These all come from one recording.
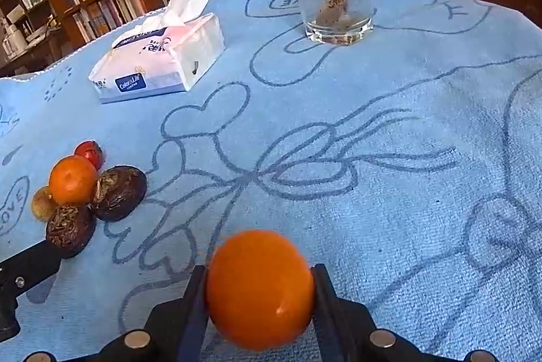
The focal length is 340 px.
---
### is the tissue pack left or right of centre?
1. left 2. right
1

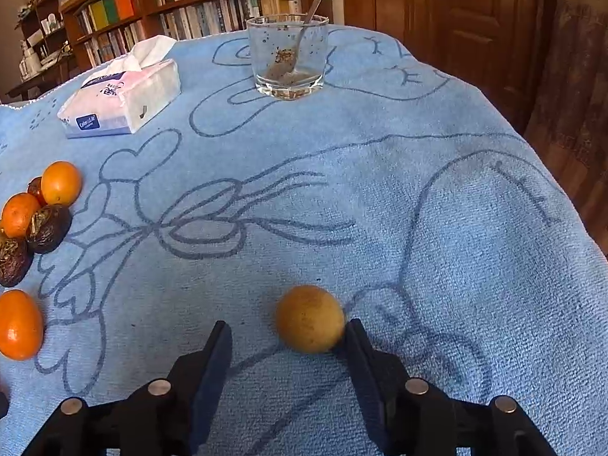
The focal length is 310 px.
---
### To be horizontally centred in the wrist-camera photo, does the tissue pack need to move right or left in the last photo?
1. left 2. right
2

